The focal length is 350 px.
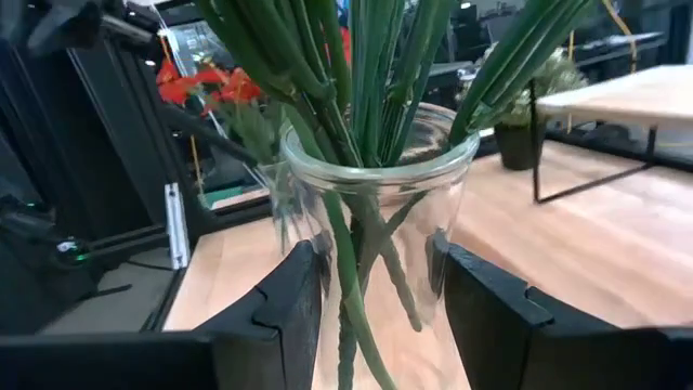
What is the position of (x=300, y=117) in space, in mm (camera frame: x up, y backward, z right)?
(17, -76, -11)

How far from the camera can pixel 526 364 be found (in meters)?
0.06

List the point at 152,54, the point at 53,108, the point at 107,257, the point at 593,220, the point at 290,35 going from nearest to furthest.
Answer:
the point at 290,35 → the point at 152,54 → the point at 593,220 → the point at 107,257 → the point at 53,108

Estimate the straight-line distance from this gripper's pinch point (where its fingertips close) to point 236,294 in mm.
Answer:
385

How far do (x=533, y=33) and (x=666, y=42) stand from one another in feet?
17.60

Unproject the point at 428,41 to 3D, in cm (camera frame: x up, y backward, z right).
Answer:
(3.2, -7.2, 1.5)

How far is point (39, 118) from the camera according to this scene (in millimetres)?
2071

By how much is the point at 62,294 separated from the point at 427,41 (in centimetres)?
266.5

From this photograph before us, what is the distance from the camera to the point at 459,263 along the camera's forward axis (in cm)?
8.8

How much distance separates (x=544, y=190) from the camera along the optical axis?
0.54m

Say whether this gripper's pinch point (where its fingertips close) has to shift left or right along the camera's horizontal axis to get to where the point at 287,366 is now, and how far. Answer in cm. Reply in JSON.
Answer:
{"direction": "left", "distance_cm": 2.3}

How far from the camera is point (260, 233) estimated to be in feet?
1.98

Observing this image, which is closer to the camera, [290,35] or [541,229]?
[290,35]

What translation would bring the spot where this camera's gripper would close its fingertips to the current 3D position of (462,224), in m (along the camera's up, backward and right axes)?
(-0.023, -0.383, 0.143)

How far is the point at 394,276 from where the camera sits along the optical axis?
0.09m

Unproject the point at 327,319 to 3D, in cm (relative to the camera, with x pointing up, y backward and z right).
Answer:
(-3.4, -9.6, -0.7)

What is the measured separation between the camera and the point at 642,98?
0.36 meters

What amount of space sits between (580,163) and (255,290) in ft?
2.21

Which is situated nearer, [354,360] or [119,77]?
[354,360]

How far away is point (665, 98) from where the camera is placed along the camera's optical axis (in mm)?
341

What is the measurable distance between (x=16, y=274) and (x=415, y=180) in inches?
99.38

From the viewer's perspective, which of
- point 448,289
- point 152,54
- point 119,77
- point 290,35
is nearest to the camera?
point 290,35

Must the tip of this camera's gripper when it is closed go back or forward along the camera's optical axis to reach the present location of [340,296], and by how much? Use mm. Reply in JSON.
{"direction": "back", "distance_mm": 19}

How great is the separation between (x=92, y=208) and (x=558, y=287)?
2789mm

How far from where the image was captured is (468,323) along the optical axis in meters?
0.08

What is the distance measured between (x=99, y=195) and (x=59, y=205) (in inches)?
10.41

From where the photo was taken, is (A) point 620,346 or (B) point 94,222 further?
(B) point 94,222
